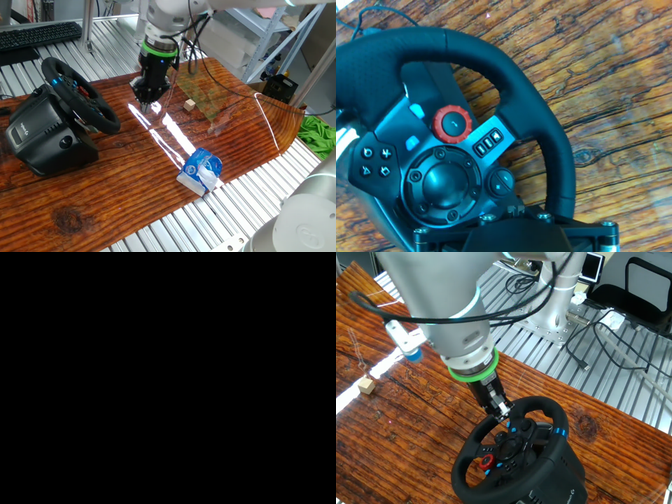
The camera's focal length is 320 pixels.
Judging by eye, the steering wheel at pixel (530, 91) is 31.2 cm from the camera.
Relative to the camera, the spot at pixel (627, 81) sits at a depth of 38.1 cm.
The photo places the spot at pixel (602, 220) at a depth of 43.7 cm.
